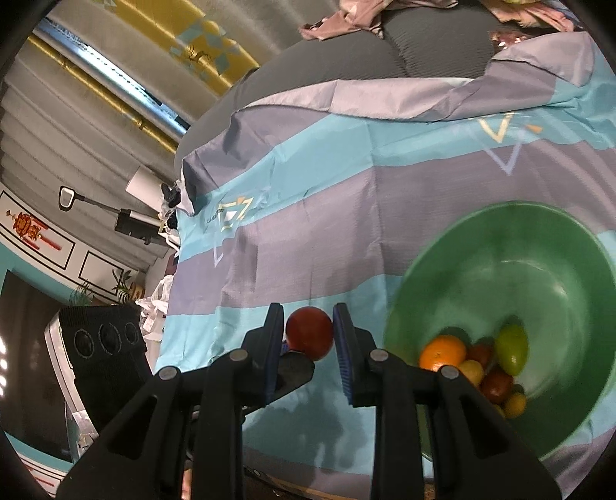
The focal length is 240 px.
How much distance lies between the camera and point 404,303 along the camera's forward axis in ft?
0.609

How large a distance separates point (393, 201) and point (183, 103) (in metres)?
1.046

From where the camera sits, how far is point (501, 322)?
0.523 feet

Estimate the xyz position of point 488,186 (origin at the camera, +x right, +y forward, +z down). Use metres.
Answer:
(0.231, 0.232, -0.084)

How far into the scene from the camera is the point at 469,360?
147 millimetres

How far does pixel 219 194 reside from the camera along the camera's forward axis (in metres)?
0.673

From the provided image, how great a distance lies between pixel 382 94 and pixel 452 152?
19.0 cm

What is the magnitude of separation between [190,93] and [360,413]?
120.3 centimetres

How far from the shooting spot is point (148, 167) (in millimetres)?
1081

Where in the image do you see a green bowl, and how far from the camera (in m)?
(501, 246), 0.162 m

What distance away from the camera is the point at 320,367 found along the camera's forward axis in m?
0.255

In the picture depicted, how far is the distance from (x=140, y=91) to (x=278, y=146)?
892 mm

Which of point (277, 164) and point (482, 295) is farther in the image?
point (277, 164)

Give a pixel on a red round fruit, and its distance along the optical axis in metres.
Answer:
(309,337), 0.118 metres

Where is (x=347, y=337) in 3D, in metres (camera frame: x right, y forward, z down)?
(0.016, 0.092, 0.035)

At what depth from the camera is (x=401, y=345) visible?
18.6cm

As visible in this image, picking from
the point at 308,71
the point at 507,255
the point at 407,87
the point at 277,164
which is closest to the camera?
the point at 507,255

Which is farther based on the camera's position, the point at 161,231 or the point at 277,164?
the point at 161,231

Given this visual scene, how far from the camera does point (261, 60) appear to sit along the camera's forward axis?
72.4cm
